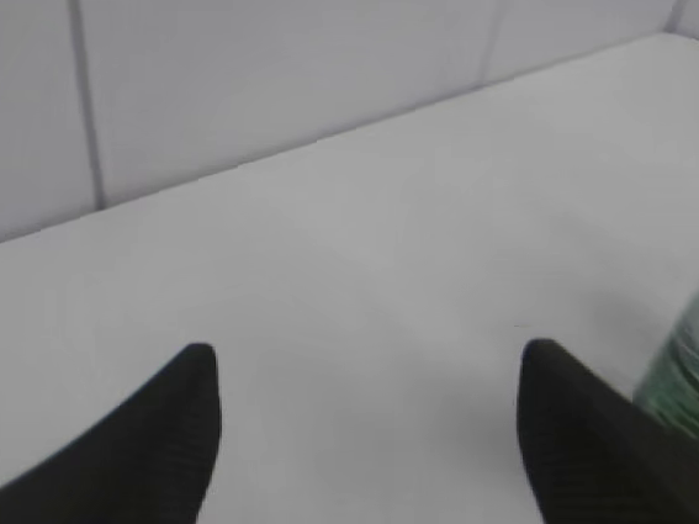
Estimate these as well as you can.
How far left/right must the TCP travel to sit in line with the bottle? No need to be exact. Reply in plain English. Should be 13 centimetres to the right.
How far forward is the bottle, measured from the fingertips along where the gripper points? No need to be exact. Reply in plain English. That'd be 10 centimetres.
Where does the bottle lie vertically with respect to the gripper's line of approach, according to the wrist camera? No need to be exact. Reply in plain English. Just 8 centimetres down.
